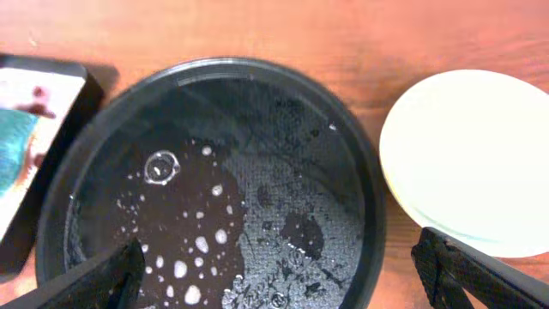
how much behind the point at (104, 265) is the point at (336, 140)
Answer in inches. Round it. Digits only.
9
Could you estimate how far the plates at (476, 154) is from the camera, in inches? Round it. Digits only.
11
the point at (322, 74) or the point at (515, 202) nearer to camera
point at (515, 202)
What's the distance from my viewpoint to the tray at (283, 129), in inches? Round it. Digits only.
13
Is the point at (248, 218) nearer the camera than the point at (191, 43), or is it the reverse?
point at (248, 218)
